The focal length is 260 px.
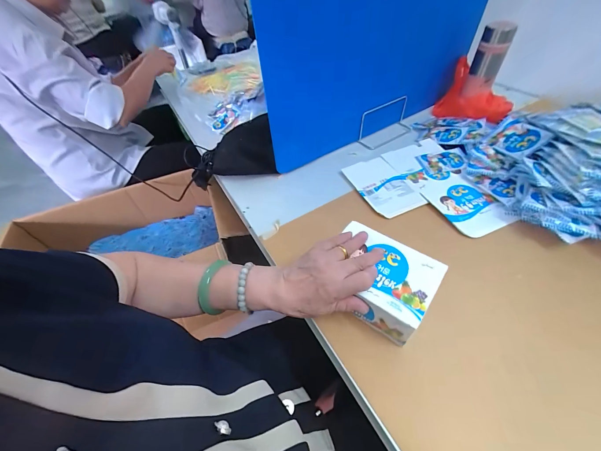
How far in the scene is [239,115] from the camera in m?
0.754

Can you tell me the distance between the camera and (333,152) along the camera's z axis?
0.645 m

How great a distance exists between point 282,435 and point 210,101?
0.946 meters

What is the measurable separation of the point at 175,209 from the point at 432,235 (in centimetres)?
79.1

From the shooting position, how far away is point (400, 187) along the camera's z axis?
538 millimetres

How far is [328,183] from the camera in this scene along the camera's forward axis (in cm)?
61.4

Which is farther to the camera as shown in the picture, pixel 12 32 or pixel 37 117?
pixel 37 117

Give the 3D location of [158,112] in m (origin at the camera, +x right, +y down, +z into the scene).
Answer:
(-0.592, -0.471, 1.084)

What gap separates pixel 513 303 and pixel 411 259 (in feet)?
0.629

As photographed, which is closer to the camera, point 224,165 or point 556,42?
point 224,165

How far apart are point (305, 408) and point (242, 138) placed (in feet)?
1.682

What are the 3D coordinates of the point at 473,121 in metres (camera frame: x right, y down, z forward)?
(0.421, -0.252, 0.632)

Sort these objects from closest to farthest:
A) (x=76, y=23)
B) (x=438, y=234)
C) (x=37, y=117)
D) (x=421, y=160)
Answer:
1. (x=438, y=234)
2. (x=421, y=160)
3. (x=37, y=117)
4. (x=76, y=23)

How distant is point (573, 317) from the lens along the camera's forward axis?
376mm

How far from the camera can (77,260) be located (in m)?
0.291

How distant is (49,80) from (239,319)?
766 millimetres

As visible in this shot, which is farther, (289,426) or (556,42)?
(556,42)

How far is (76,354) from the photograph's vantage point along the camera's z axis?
18.8 cm

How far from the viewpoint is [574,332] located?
0.367m

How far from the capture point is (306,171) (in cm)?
61.1

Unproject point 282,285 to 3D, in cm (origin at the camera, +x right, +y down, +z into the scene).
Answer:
(-2.4, 7.6, 33.6)

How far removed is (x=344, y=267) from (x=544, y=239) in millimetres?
371

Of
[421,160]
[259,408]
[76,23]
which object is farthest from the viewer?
[76,23]
